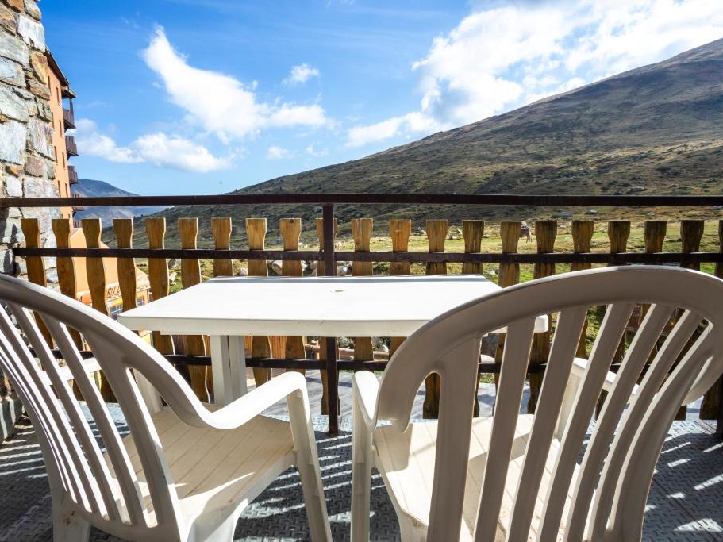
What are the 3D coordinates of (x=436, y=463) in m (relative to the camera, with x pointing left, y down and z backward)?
(-0.12, 0.30, -0.72)

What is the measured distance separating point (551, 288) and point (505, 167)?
167 feet

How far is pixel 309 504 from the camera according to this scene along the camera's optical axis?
4.27 ft

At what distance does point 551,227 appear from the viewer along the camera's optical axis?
2.22 meters

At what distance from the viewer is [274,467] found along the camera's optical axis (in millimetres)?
1150

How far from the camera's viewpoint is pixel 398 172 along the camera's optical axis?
51.4 metres

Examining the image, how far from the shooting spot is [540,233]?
2.27m

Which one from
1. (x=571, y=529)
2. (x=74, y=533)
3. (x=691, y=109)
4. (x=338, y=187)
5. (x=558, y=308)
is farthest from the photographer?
(x=691, y=109)

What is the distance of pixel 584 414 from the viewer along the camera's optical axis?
69cm

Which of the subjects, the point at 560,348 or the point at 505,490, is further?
the point at 505,490

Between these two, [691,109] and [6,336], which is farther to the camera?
[691,109]

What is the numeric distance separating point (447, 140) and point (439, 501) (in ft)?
228

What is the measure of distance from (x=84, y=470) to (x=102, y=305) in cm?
190

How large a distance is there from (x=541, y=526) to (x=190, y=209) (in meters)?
48.5

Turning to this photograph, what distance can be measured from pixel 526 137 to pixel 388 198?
64.2 m

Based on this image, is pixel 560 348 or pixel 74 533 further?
pixel 74 533

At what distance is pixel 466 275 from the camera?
79.0 inches

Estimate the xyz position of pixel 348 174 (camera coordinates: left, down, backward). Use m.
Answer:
(1.48, -11.20, -52.42)

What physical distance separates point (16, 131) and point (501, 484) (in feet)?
9.20

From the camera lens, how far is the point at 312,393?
9.29 ft

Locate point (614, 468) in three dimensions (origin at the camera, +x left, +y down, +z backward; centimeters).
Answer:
(-44, 35, -80)

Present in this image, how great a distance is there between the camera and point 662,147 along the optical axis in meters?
49.3

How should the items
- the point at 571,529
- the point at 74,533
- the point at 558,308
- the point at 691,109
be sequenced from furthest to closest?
the point at 691,109
the point at 74,533
the point at 571,529
the point at 558,308
